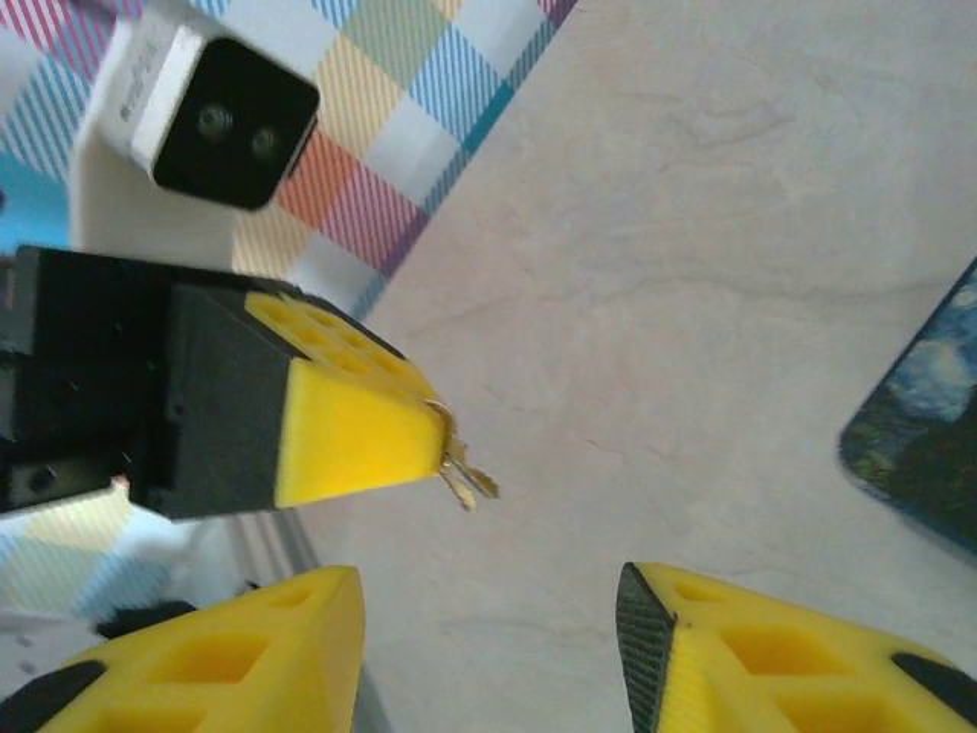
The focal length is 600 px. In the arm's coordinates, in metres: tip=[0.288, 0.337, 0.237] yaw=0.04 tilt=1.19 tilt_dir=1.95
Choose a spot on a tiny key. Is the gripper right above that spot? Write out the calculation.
Tiny key: pixel (466, 477)
Spot straight below the gripper: (856, 708)
Error right in the image ≈ -0.031 m
Error up in the image ≈ 0.039 m
Image right, in the arm's axes = (cos(yaw), sin(yaw)) = (cos(0.04), sin(0.04)) = (0.999, 0.040)
Image up, in the arm's axes = (-sin(yaw), cos(yaw)) = (-0.040, 0.999)
Move = error right × image right + error up × image up = -0.031 × (0.999, 0.040) + 0.039 × (-0.040, 0.999) = (-0.033, 0.038) m
Target = tip + move = (0.288, 0.337) + (-0.033, 0.038) = (0.255, 0.375) m
Length of the move = √((-0.033)² + 0.038²) = 0.050 m
Lined up (within 0.02 m)? 0.050 ≥ 0.02, so no
